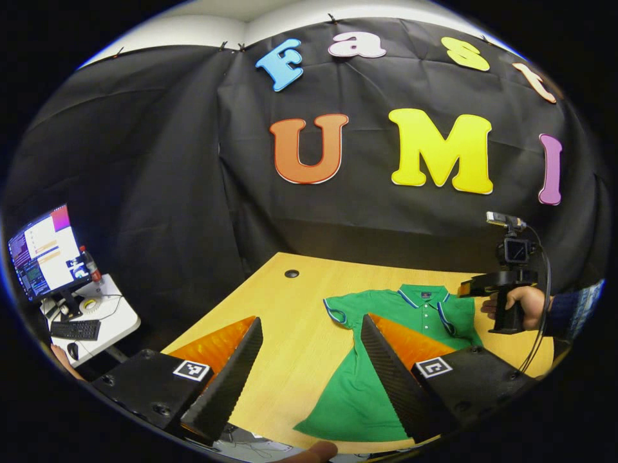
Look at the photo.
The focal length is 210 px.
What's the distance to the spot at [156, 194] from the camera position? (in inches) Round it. 24
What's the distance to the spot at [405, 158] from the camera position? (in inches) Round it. 22
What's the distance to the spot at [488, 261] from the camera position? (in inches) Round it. 20
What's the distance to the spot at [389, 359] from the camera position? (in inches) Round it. 3
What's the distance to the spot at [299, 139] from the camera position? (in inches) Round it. 27
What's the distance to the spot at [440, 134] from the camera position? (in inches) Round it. 19
